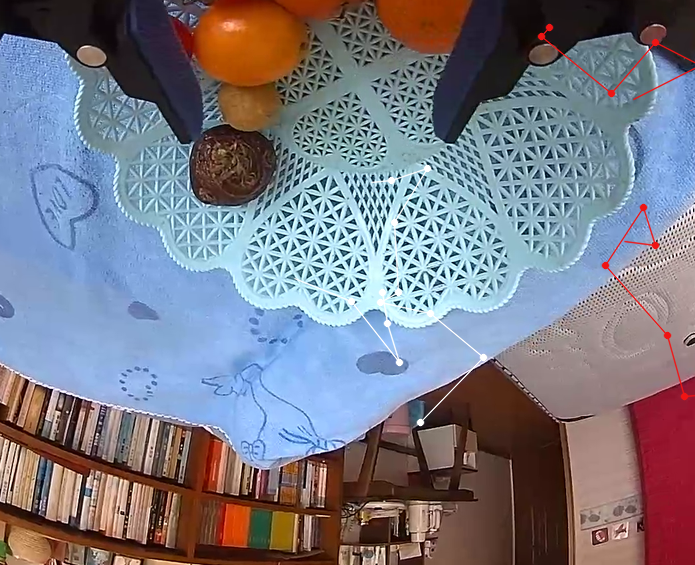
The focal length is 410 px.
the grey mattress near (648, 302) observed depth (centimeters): 97.7
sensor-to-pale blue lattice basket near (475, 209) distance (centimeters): 18.9
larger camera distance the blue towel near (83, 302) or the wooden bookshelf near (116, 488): wooden bookshelf
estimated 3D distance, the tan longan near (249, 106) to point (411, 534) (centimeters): 261.0
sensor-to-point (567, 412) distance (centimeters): 186.4
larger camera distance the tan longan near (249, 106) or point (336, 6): tan longan near (249, 106)
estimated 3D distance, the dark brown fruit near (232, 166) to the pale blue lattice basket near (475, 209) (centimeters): 11.5
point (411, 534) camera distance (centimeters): 214.6
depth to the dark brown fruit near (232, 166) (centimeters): 16.9
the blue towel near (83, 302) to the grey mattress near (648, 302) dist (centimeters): 131.4
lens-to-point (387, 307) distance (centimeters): 21.0
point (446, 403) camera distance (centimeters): 279.4
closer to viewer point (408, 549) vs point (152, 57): point (152, 57)
